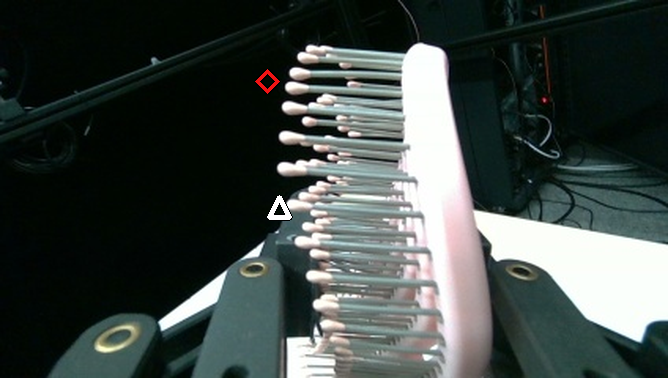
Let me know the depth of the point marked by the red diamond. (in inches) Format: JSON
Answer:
{"value_in": 43.5}
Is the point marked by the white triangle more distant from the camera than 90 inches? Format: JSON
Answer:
{"value": false}
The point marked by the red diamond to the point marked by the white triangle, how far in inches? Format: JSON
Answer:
{"value_in": 16.7}
